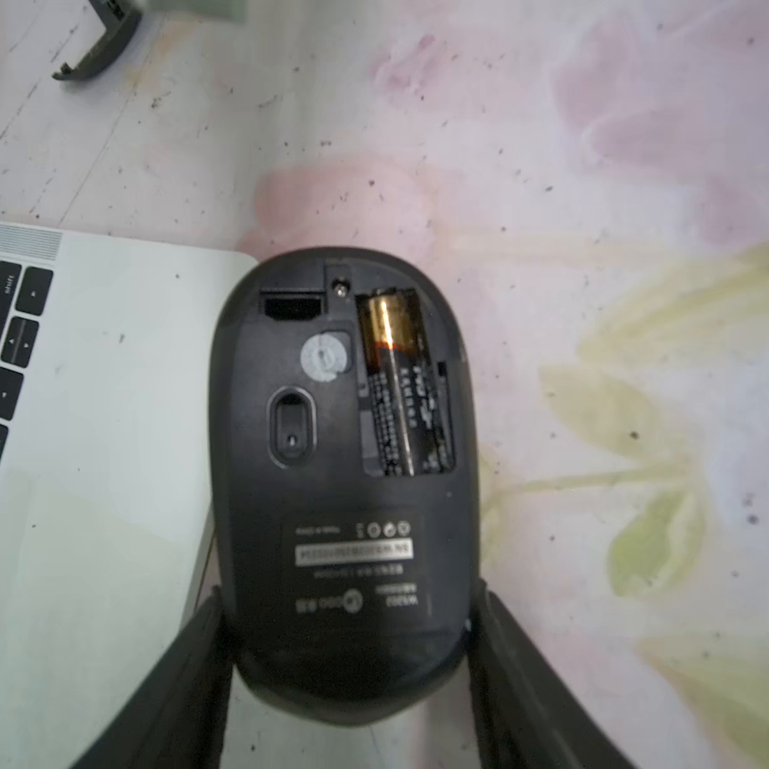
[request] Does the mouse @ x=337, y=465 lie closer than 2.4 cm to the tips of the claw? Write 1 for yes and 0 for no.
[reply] 0
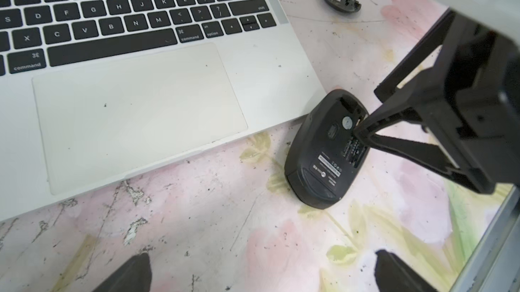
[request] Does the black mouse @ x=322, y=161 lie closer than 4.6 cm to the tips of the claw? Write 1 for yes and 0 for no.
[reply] 0
